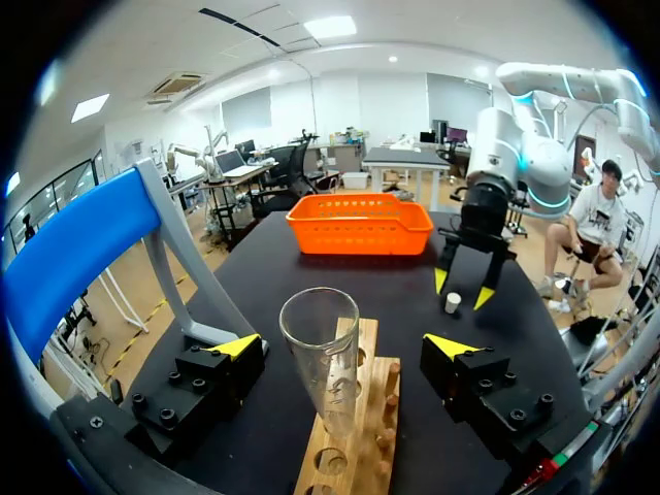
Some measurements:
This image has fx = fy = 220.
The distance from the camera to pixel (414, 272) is 0.39 m.
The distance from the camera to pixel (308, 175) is 2.51 m.
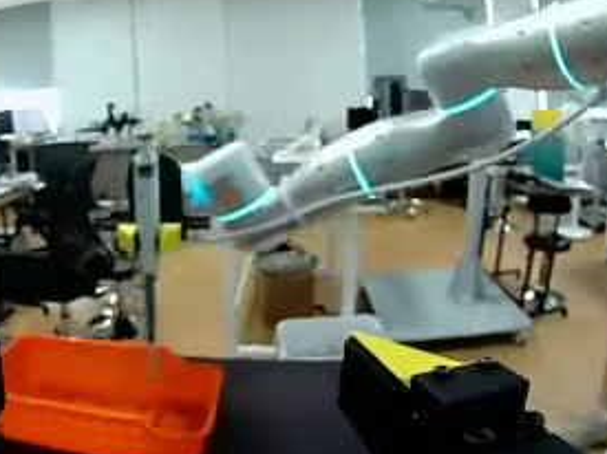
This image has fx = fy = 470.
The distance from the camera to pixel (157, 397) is 0.60 m.
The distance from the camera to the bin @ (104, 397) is 0.60 m.
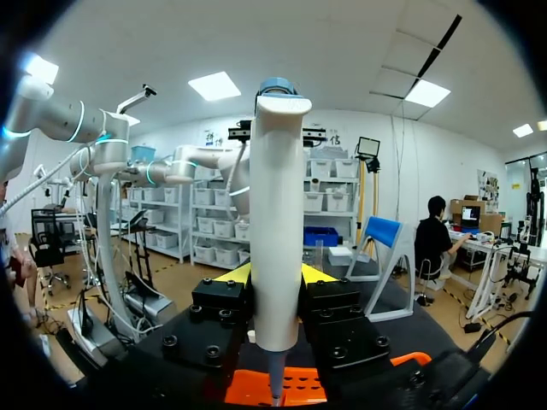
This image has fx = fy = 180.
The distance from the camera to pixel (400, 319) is 0.32 m.
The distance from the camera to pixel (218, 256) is 2.41 m.
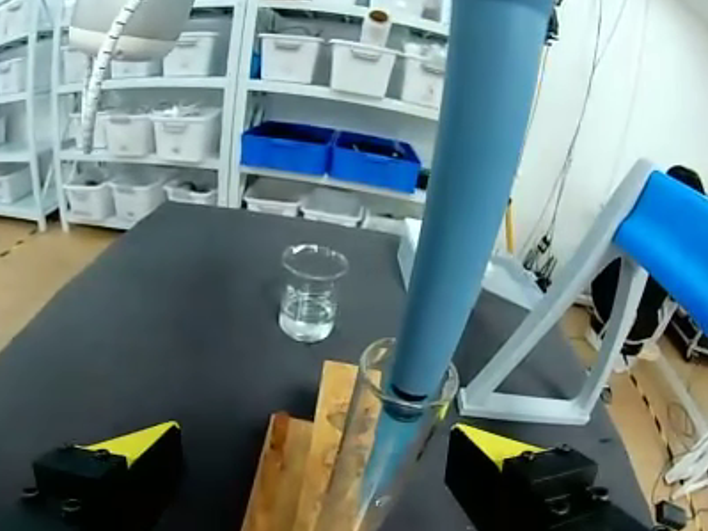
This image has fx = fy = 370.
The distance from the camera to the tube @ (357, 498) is 0.09 m.
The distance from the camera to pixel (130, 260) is 0.45 m.
